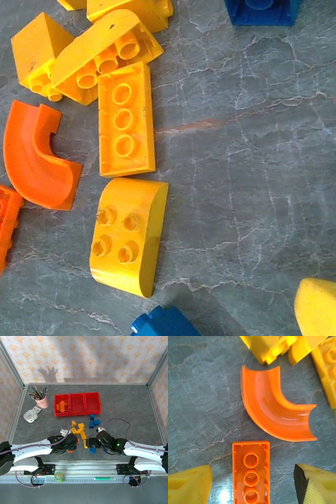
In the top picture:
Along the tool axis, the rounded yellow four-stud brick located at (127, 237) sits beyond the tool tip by 0.056 metres.
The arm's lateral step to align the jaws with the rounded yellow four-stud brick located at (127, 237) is 0.010 metres left.
